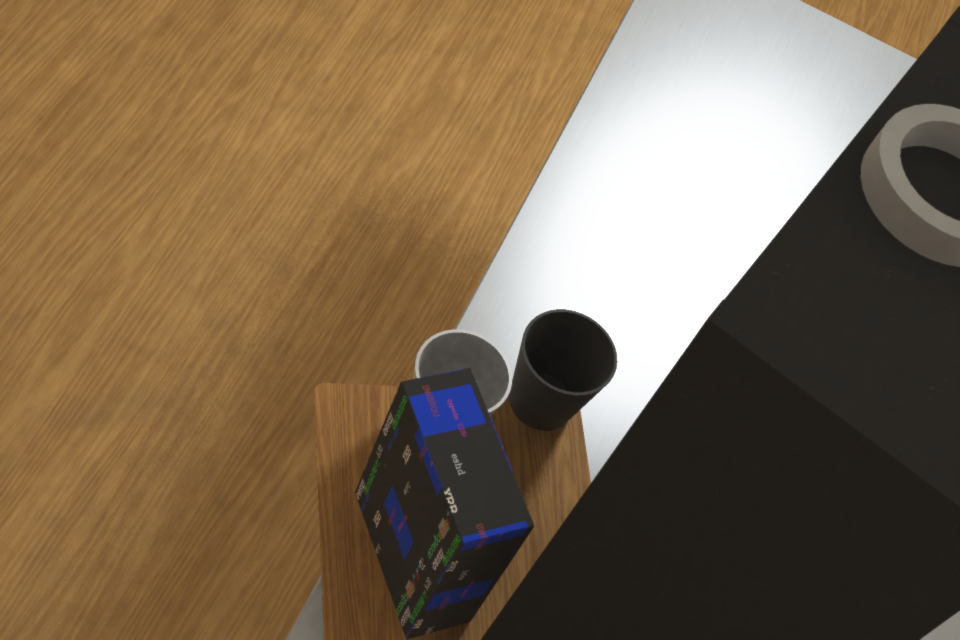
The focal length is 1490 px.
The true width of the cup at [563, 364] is 0.4 ft.
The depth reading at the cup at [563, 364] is 4.7 ft.
